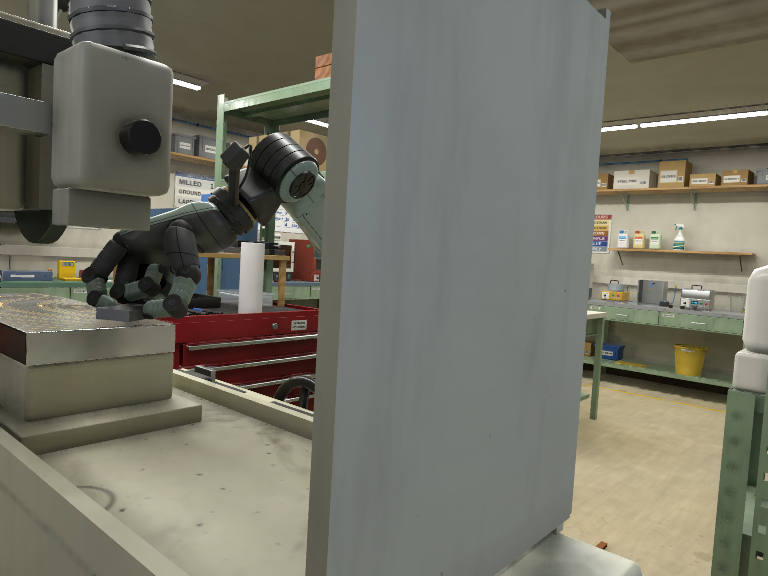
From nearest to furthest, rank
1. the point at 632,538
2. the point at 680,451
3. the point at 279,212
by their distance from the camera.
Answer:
the point at 632,538, the point at 680,451, the point at 279,212

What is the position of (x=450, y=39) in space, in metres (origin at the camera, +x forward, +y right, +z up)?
(0.250, 0.029, 0.110)

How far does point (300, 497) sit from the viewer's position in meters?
0.455

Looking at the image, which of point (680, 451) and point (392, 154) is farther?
point (680, 451)

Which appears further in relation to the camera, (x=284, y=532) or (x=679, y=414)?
(x=679, y=414)

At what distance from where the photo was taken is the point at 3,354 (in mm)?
577

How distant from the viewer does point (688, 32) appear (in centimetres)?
64.8

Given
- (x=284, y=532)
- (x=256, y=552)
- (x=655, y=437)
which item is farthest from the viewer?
(x=655, y=437)

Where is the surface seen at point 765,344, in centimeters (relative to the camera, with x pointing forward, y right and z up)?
(141.4, 95.6, -14.2)

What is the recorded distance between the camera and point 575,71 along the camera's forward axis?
34.9 centimetres

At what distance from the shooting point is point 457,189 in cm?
26.3

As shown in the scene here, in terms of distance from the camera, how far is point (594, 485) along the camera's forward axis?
9.834ft

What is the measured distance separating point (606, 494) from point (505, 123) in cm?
303.3

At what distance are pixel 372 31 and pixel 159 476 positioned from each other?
41.5 cm

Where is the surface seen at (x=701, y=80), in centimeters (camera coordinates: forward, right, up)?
(364.8, 205.3, 134.2)

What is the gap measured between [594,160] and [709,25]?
1.266 feet

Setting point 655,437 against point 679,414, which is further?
point 679,414

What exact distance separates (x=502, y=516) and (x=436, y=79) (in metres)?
0.240

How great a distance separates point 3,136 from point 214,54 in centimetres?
344.5

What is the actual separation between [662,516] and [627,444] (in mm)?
1108

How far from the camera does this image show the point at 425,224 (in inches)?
9.72

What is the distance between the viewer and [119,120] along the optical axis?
1.710ft

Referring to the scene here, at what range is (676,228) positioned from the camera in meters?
5.644
